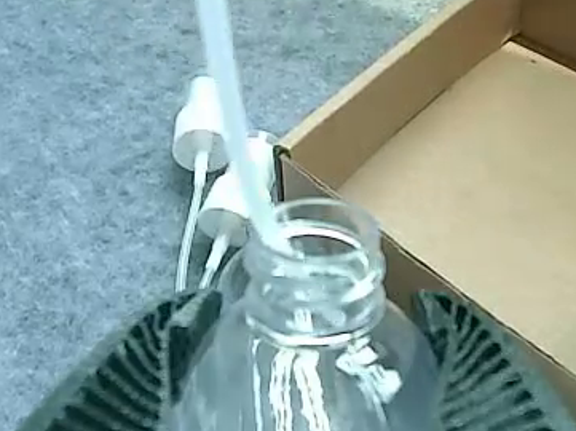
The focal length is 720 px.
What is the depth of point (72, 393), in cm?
9.1
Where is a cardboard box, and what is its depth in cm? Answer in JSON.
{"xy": [554, 88], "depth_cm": 30.9}
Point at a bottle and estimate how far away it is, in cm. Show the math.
Pixel: (302, 417)
Edges: (190, 369), (434, 375)
Span in the image = √((434 - 190)² + (375 - 369)²) = 244 px
Real span ≈ 3.6 cm
Distance = focal length × real span / span in the image = 720 × 3.6 / 244 = 10.6 cm
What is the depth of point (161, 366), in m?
0.101
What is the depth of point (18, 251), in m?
0.260
